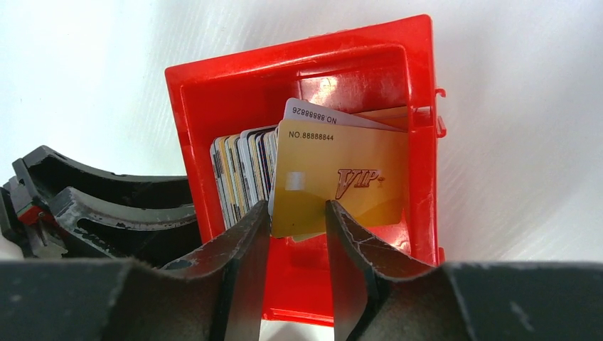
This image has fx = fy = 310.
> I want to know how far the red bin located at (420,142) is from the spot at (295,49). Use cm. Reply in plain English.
The red bin located at (420,142) and the spot at (295,49) are 6.7 cm apart.
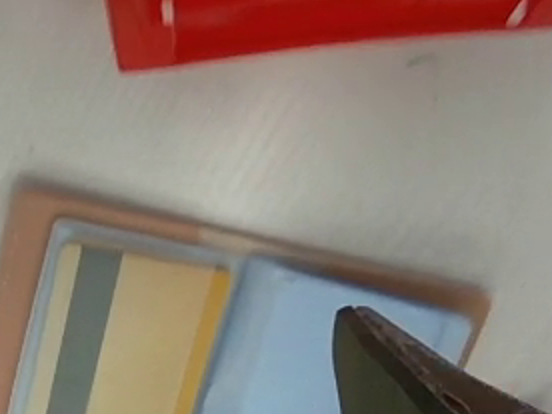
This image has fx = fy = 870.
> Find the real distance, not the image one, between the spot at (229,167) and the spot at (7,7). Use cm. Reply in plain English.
The distance from the spot at (229,167) to the spot at (7,7) is 8.1 cm.
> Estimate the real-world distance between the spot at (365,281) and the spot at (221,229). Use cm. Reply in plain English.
The spot at (221,229) lies at a distance from the spot at (365,281) of about 5.2 cm.
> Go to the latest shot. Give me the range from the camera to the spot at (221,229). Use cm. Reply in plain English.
Along the camera's viewing axis, the spot at (221,229) is 27.4 cm out.
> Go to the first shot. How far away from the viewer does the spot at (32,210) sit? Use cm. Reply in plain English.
In camera coordinates, the spot at (32,210) has a depth of 12.6 cm.
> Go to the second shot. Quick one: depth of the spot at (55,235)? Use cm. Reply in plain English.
In camera coordinates, the spot at (55,235) has a depth of 26.1 cm.
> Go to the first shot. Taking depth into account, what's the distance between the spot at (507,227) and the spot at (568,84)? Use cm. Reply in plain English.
The real-world distance between the spot at (507,227) and the spot at (568,84) is approximately 8.3 cm.
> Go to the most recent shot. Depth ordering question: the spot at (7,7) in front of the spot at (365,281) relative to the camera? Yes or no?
yes
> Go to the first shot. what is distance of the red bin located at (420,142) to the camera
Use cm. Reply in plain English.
Relative to the camera, the red bin located at (420,142) sits at a depth of 12.8 cm.
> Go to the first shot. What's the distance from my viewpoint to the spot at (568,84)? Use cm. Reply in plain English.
The z-distance from the camera to the spot at (568,84) is 15.3 cm.
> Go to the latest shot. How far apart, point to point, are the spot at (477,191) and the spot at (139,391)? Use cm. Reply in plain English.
The Euclidean distance from the spot at (477,191) to the spot at (139,391) measures 12.6 cm.
